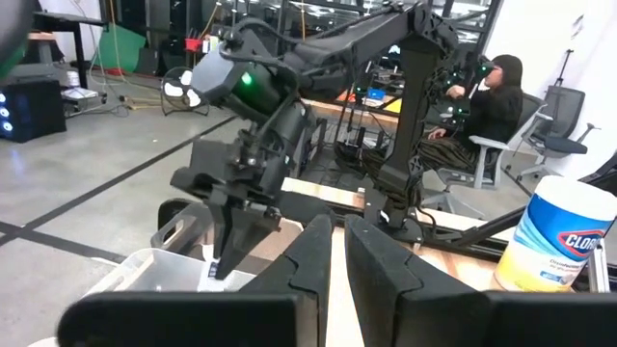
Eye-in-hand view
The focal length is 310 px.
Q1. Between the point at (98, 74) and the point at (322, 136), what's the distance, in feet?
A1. 12.6ft

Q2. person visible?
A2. yes

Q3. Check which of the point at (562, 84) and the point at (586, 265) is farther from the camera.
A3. the point at (562, 84)

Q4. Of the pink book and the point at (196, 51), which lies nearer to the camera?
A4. I can't spot any pink book.

